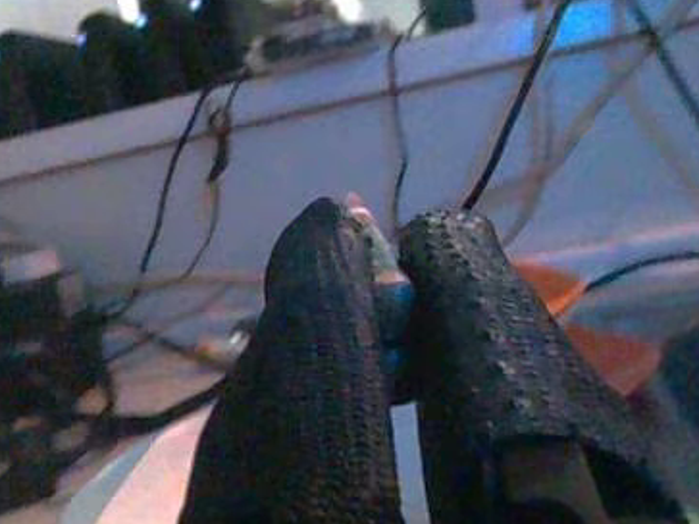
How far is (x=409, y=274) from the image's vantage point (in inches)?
3.61

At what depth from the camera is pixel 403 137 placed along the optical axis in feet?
2.106

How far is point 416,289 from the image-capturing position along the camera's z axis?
0.289ft

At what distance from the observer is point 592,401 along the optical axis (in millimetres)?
67

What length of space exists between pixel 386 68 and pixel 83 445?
359 mm

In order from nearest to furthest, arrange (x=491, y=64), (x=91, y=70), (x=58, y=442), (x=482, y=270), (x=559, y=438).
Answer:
(x=559, y=438), (x=482, y=270), (x=58, y=442), (x=491, y=64), (x=91, y=70)

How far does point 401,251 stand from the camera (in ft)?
0.314

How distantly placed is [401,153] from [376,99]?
4.9 cm

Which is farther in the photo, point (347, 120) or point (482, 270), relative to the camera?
point (347, 120)

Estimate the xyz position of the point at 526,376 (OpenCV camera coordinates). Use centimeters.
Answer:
(1.5, 1.0, 6.7)

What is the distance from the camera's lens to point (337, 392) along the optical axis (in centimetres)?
6.6

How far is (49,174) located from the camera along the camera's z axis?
0.716m

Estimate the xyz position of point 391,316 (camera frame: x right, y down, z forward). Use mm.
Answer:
(5, 6, 88)

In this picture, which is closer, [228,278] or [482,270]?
[482,270]

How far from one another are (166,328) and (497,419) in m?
0.670

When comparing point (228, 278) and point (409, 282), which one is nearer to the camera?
point (409, 282)

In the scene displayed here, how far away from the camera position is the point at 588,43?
600 mm

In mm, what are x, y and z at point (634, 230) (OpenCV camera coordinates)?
(231, -26, 640)

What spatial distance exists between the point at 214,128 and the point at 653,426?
1.360ft

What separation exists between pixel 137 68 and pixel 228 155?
17.2 centimetres

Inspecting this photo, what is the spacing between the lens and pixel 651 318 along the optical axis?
1.791 ft

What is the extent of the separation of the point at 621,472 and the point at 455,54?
584mm

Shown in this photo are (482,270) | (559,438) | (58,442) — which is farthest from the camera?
(58,442)
